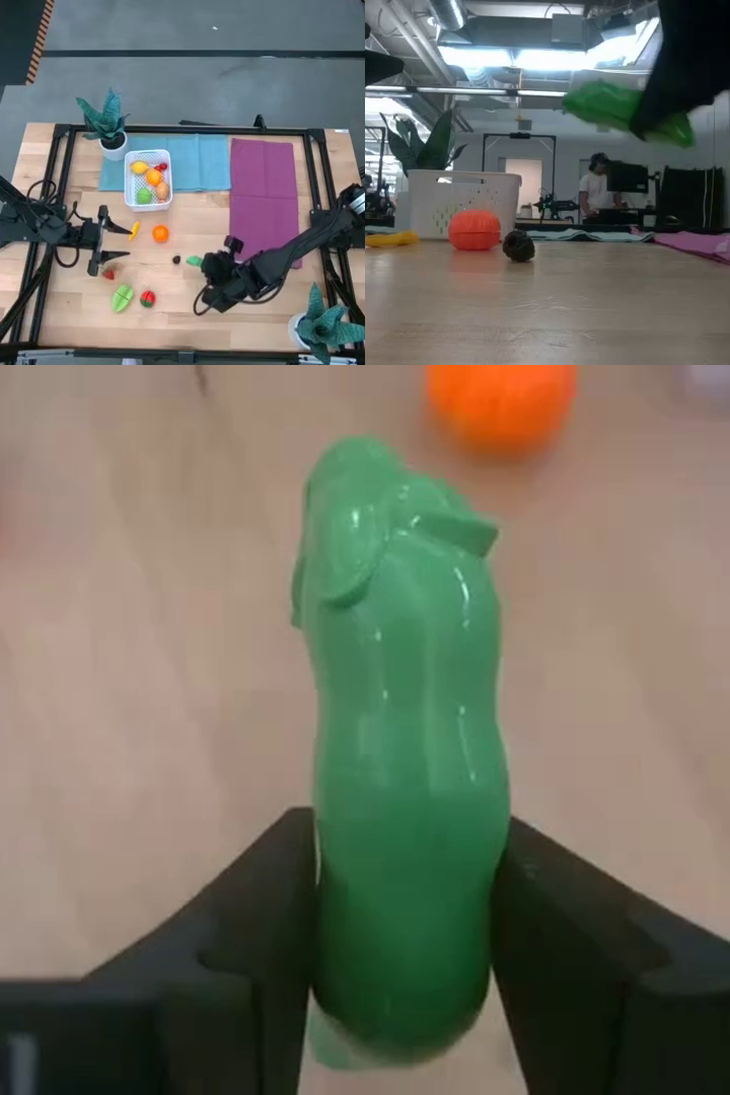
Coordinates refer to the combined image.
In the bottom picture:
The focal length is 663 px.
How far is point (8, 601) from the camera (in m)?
0.209
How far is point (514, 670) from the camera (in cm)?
22.0
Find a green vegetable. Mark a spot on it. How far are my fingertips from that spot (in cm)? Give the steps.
Where the fingertips would meet: pixel (411, 835), depth ≈ 10.9 cm
Green vegetable: pixel (398, 730), depth ≈ 7.6 cm
Forward = object depth - fingertip depth = 7.6 - 10.9 = -3.3 cm
Right of the fingertips ≈ -0.5 cm
Down from the fingertips ≈ -1.8 cm
Straight-line distance = √(forward² + right² + down²) = √((-3.3)² + (-0.5)² + (-1.8)²) = 3.8 cm
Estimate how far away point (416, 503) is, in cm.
7.6
